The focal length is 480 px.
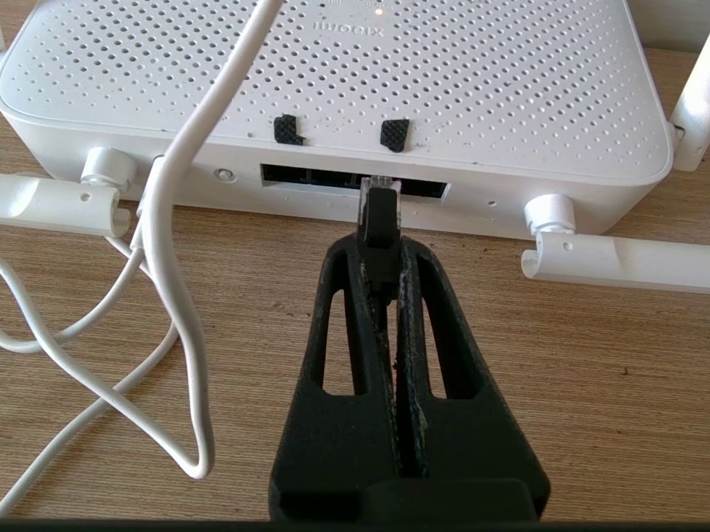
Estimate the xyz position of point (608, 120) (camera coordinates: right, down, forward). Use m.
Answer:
(0.076, -0.044, 0.148)

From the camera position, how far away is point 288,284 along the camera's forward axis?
15.1 cm

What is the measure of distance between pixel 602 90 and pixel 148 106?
0.138m

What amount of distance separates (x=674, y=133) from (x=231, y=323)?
0.158m

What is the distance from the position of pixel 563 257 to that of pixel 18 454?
0.515 feet

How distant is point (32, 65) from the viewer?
14.0 cm

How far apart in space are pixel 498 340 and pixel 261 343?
0.236 feet

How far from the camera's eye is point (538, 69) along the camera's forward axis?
0.504 feet

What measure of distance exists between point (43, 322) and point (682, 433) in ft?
0.592

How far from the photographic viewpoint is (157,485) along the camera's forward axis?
0.398 ft

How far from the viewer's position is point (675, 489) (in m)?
0.131

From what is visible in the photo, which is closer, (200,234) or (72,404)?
(72,404)

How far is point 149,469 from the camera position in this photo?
0.123 metres

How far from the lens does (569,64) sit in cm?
15.6

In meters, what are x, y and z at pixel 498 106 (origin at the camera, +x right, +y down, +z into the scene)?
(0.043, -0.048, 0.146)

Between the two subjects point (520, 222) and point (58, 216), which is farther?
point (520, 222)

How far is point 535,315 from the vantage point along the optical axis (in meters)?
0.153

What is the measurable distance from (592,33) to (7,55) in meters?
0.187

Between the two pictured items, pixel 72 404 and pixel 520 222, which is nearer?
pixel 72 404

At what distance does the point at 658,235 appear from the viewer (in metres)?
0.172

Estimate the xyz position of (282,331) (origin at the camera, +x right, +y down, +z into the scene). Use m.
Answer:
(-0.022, 0.020, 0.144)
